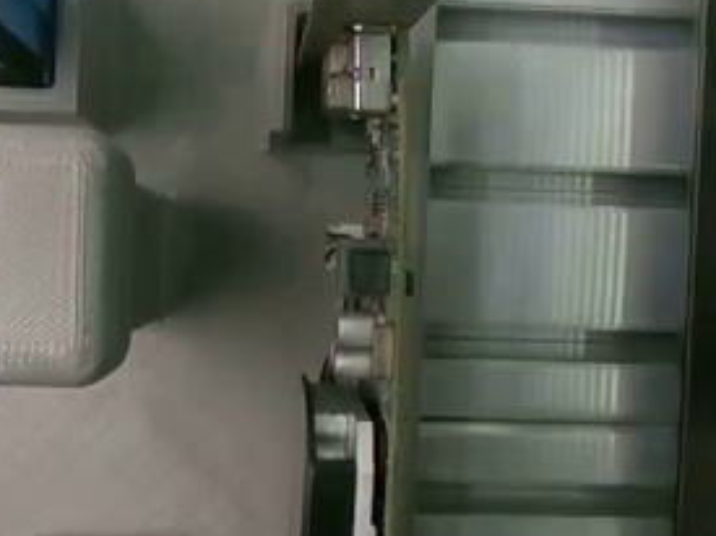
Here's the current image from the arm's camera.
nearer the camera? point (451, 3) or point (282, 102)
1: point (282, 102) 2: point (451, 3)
1
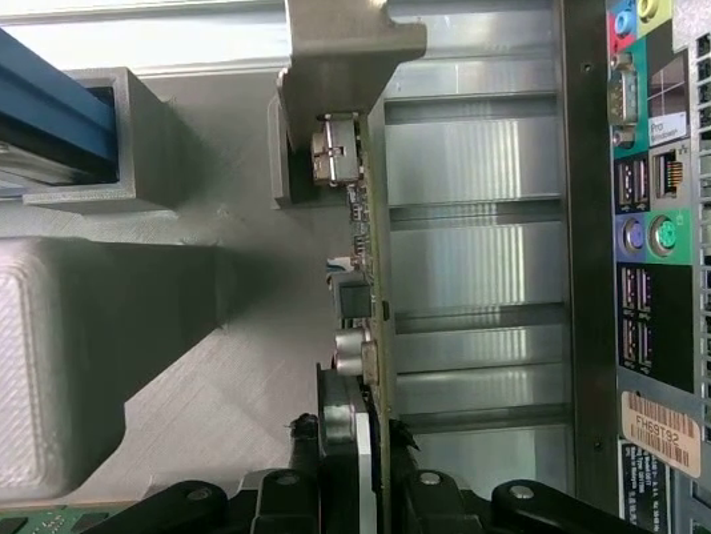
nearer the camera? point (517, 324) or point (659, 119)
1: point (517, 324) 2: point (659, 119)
2
